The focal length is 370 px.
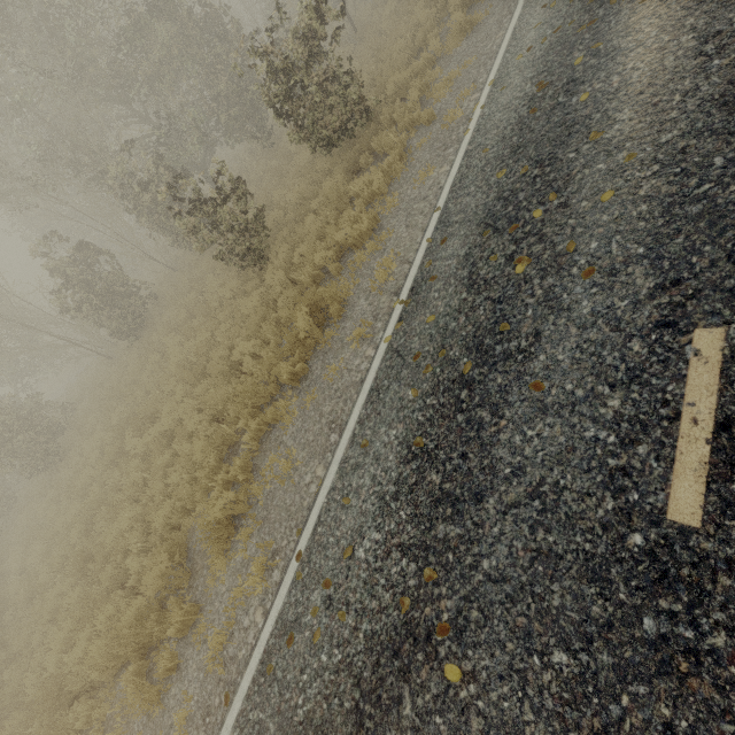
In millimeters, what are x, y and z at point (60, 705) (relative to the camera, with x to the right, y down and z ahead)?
(-5835, 6424, 6980)

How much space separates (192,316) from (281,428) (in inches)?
400

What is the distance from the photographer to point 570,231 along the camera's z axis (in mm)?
4148

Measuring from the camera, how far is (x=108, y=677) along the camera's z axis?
654 centimetres

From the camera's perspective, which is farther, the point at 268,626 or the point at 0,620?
the point at 0,620

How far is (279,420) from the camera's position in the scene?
22.2 feet

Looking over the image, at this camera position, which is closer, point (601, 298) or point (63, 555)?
point (601, 298)

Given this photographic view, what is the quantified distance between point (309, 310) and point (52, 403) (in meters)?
20.9

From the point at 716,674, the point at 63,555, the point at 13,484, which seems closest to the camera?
the point at 716,674

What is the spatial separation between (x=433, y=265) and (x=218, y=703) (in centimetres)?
654

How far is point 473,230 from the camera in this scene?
5.33m

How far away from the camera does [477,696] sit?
275 centimetres

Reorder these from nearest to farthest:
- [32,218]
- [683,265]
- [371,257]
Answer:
[683,265] < [371,257] < [32,218]

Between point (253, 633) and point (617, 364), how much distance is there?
17.4 ft

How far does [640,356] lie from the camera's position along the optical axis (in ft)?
10.1

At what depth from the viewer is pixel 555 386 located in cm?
344

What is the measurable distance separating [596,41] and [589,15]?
933mm

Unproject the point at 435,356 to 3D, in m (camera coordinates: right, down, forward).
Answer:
(0.87, -0.14, 4.67)

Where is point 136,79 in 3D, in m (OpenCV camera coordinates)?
(-10.15, -12.62, 16.12)

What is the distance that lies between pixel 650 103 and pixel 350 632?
6663 millimetres

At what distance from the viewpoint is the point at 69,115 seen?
49.2 ft

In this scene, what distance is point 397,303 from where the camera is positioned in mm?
5812

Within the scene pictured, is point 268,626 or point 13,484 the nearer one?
point 268,626
